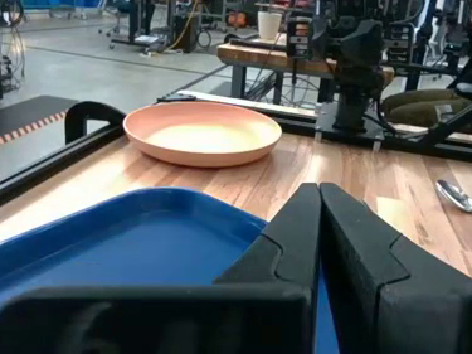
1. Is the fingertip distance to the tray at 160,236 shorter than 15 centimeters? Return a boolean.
False
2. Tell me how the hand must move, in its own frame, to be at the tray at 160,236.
Left 14.0 centimeters, down 18.9 centimeters, forward 26.2 centimeters
